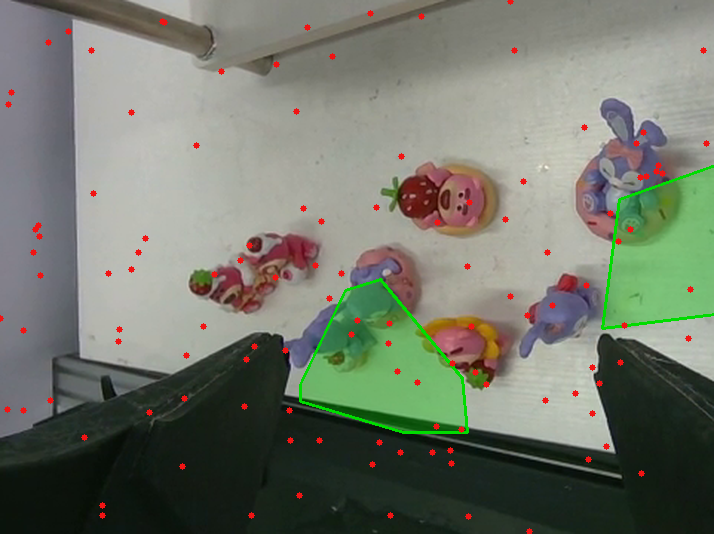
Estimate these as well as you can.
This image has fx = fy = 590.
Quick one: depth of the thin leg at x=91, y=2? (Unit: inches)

15.8 in

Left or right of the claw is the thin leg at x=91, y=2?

left

